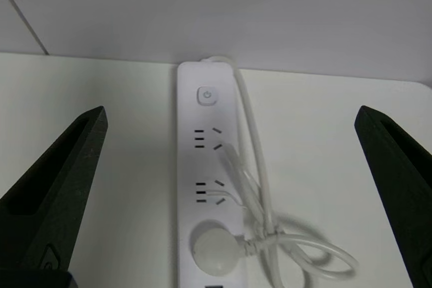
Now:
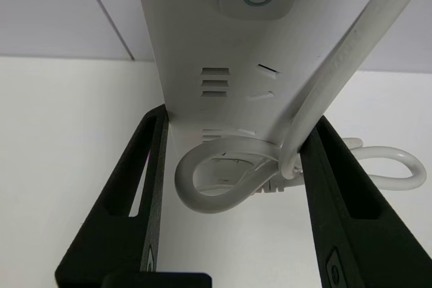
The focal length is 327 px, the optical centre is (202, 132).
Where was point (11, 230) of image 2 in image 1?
out of view
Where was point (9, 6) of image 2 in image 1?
out of view
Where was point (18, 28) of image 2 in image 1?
out of view
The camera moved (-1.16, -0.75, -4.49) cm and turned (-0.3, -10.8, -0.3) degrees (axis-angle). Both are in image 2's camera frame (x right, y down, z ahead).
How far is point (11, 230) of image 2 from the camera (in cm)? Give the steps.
Same point in image 1: out of view, so can't triangulate
Depth: about 32.7 cm
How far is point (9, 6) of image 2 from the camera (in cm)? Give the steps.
Same point in image 1: out of view, so can't triangulate
Depth: about 27.9 cm
